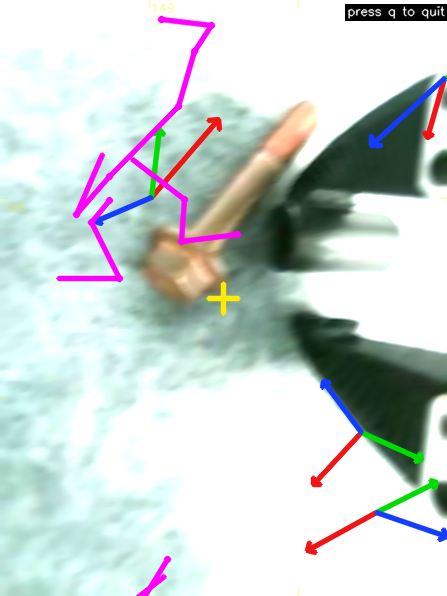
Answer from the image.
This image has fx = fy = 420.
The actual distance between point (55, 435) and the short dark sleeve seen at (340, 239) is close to 0.093 meters.
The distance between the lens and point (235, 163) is 0.132 meters.
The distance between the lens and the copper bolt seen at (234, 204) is 0.121 meters.
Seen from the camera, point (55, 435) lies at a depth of 0.105 meters.
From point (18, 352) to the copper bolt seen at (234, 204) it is 0.069 meters.
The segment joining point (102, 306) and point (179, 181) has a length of 0.043 meters.
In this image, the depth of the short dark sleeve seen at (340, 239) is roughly 0.123 meters.
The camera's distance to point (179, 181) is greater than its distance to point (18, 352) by 0.021 meters.
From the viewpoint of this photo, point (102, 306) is 0.112 meters away.
